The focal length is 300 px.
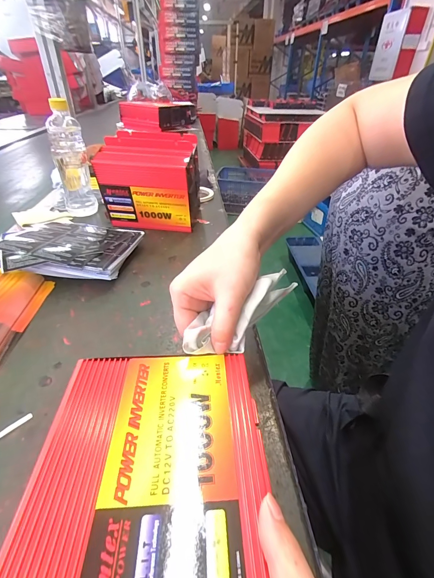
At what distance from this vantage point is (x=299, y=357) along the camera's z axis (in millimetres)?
1253

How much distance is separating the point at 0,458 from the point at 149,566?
0.177 metres

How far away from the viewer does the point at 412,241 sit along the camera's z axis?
494mm

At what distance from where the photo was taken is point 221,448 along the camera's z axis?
0.650ft

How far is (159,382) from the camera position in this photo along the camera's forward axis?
0.238m

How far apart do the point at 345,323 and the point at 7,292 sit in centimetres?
62.1

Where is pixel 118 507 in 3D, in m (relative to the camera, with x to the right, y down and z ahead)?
(-0.056, 0.124, 0.171)

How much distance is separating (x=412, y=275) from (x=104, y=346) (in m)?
0.522

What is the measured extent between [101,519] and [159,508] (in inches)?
1.21

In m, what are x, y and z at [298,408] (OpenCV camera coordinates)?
(0.126, 0.185, 0.463)

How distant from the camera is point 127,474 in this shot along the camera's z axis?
0.608 ft

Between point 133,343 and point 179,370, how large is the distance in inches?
5.10

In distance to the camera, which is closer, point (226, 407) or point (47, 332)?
point (226, 407)

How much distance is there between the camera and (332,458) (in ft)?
1.290

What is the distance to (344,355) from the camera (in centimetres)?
70.4

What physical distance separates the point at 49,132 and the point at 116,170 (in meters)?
0.163

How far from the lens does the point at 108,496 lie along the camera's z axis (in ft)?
0.576

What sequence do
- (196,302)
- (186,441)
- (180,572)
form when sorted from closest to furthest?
(180,572), (186,441), (196,302)

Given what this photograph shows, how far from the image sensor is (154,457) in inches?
7.60

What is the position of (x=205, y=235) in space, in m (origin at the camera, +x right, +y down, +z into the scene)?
(-0.023, -0.106, 0.578)

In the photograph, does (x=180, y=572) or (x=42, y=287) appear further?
(x=42, y=287)

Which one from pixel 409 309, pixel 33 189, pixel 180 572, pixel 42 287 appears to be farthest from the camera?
pixel 33 189

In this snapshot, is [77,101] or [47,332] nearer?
[47,332]
